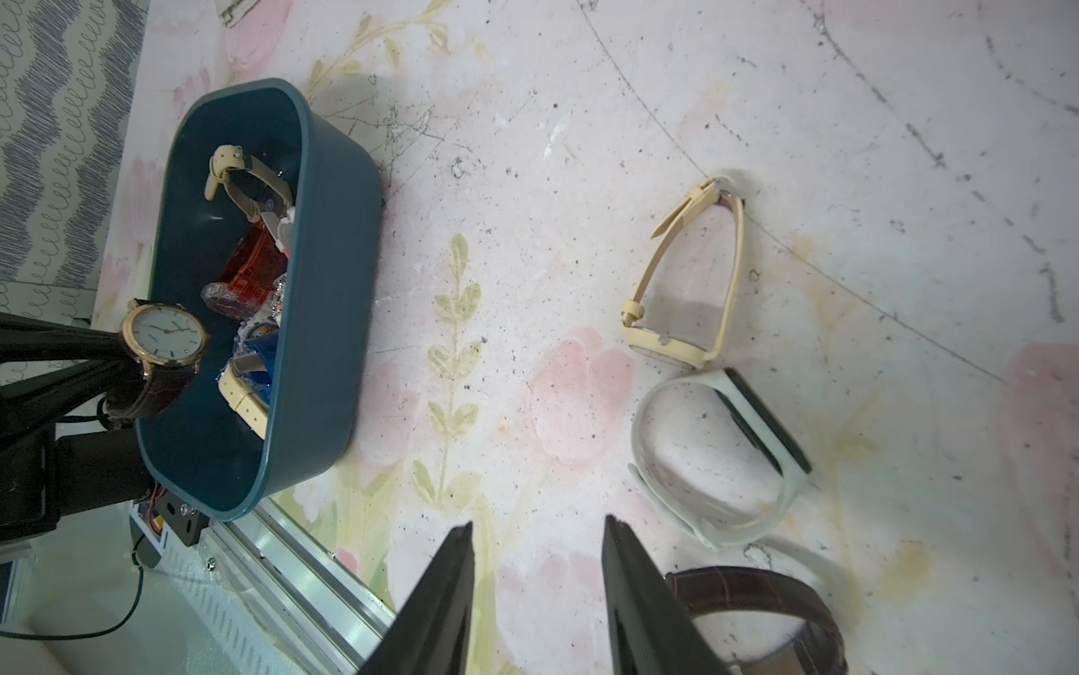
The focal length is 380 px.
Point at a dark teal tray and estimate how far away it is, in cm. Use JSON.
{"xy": [208, 458], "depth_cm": 25.8}
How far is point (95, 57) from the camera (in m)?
0.465
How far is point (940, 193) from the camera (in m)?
0.142
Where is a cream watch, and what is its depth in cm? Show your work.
Position in the image: (717, 190)
Endpoints: (662, 359), (716, 176)
Apparent size = √((716 − 662)² + (359 − 176)²) = 191 px
True size ≈ 7.7 cm
Depth = focal length × true size ÷ apparent size = 380 × 7.7 ÷ 191 = 15.3 cm
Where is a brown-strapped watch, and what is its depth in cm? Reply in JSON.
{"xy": [163, 333], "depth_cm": 22.9}
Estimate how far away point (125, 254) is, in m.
0.453
